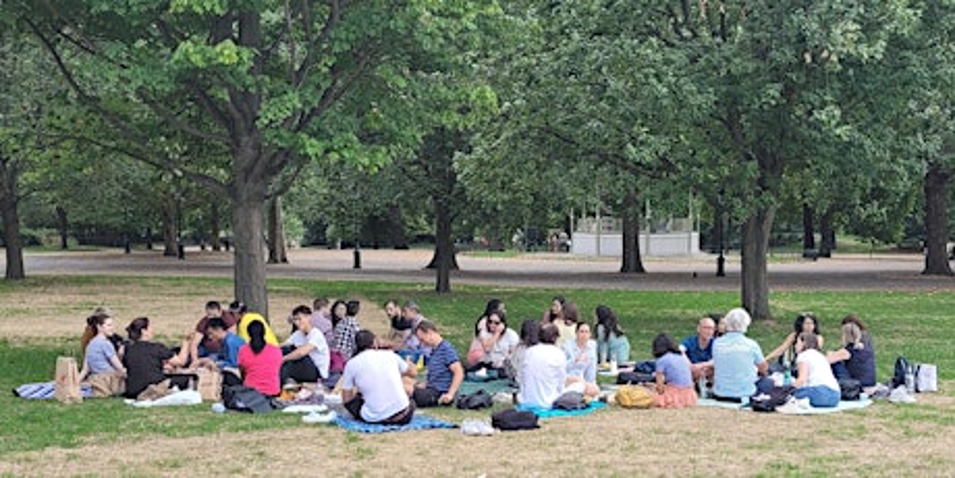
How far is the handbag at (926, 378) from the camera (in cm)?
1442.2
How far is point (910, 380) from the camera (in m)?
14.227
